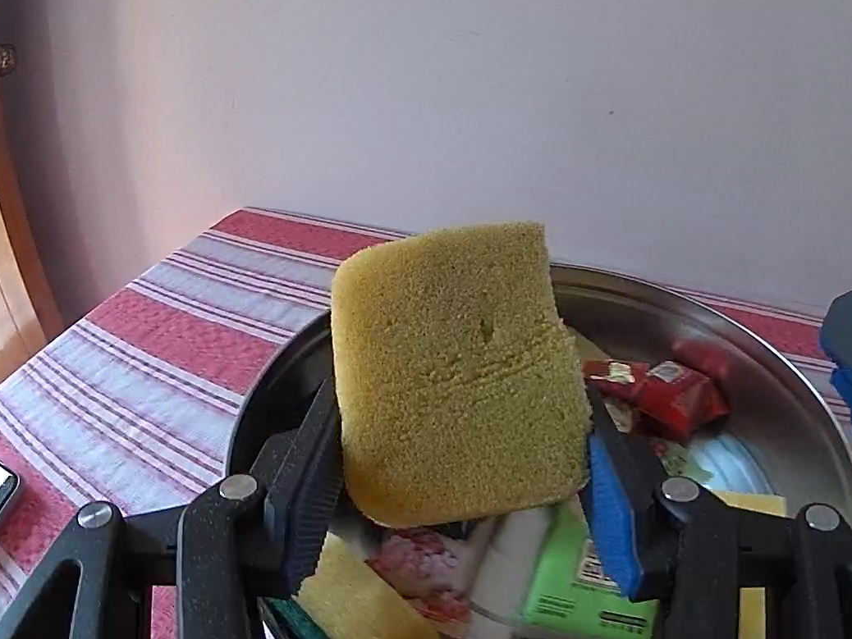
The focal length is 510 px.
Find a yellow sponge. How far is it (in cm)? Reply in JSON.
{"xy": [465, 414], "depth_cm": 9.5}
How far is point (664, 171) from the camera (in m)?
0.367
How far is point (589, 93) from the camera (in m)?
0.355
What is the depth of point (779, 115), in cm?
31.5
